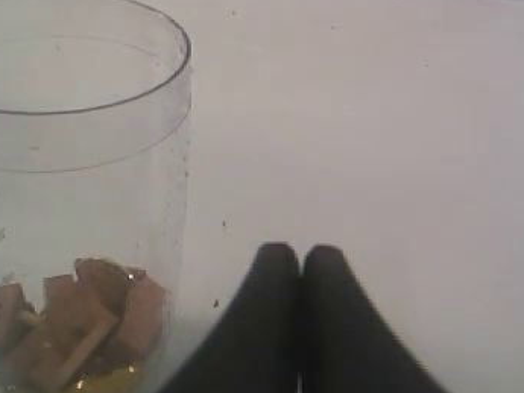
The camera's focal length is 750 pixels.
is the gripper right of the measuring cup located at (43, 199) Yes
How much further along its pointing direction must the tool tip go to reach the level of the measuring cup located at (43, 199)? Something like 8.6 cm.
